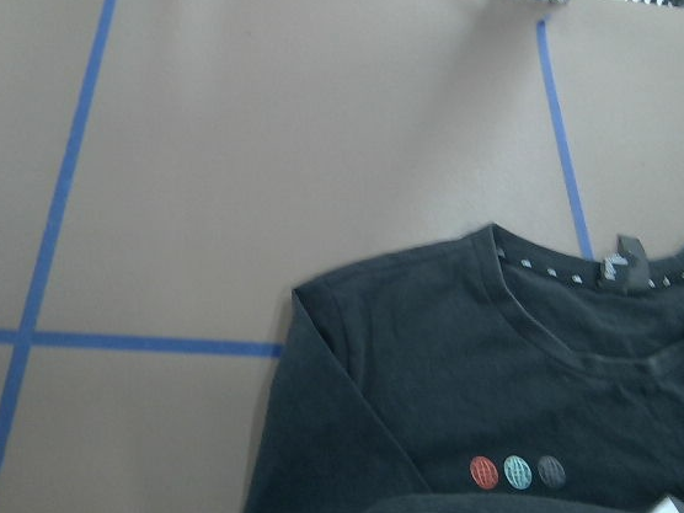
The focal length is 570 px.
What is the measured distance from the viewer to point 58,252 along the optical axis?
1.281 feet

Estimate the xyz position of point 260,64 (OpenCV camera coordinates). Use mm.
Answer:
(-70, -164, 494)

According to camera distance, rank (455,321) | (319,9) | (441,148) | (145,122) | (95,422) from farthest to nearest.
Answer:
1. (319,9)
2. (441,148)
3. (145,122)
4. (455,321)
5. (95,422)

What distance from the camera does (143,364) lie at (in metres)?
0.36

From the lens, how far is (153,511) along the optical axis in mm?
327

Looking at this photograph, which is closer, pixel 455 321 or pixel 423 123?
pixel 455 321

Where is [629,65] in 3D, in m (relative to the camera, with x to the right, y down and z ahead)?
(0.281, -0.186, 0.564)

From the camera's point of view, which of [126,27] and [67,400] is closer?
[67,400]

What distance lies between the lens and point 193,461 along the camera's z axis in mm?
342

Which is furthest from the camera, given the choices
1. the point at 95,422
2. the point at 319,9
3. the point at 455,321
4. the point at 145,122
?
the point at 319,9

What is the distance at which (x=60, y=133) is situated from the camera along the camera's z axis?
17.05 inches

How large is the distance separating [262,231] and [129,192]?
0.331ft

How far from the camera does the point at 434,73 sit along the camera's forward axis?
52.0cm

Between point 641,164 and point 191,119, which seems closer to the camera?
point 191,119

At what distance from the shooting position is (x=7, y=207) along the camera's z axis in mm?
400

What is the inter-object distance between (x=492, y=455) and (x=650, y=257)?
0.733ft

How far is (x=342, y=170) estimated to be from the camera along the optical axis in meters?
0.46

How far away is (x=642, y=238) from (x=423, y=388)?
9.38 inches

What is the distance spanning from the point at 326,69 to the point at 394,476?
1.114 ft

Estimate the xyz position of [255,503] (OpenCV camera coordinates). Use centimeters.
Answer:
(-5.0, 14.4, 32.8)

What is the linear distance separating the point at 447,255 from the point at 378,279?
5.8cm

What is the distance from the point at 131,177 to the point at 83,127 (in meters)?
0.06

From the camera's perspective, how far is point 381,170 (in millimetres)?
463
